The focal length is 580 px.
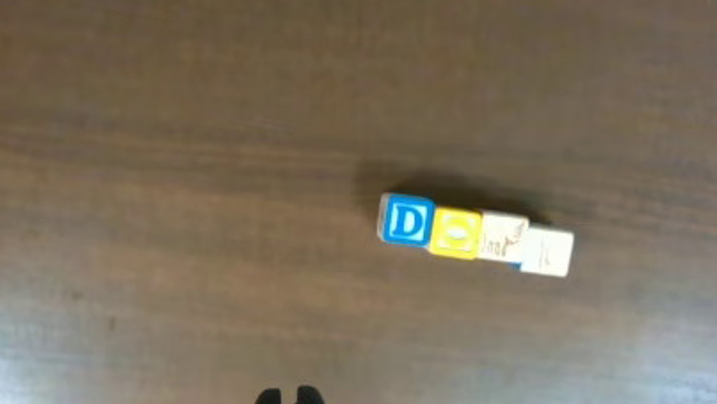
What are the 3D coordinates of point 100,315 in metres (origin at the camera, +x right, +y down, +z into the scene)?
(-0.184, 0.081, 0.393)

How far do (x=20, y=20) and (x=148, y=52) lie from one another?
0.091 meters

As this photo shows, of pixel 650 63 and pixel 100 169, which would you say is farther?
pixel 650 63

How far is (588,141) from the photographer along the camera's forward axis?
1.370 ft

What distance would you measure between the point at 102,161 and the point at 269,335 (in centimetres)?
17.0

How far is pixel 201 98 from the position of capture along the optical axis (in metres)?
0.390

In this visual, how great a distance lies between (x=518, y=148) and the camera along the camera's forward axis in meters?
0.413

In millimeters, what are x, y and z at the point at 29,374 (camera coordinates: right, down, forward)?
(-239, 125, 392)

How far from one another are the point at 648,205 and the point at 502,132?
115mm

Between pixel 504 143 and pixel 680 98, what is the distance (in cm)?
12.4

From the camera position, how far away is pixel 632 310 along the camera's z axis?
0.430 m

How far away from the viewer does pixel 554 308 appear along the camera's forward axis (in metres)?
0.425

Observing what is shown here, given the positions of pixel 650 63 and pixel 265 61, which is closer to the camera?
pixel 265 61

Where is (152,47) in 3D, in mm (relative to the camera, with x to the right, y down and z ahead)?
(-141, -106, 384)

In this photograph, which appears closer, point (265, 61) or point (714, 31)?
point (265, 61)

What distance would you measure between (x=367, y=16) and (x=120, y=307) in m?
0.266

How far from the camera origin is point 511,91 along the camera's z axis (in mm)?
410

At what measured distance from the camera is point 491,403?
0.426m

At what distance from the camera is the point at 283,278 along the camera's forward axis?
0.404 m

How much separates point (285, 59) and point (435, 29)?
0.339 ft

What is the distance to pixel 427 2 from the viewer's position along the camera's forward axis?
1.312 feet
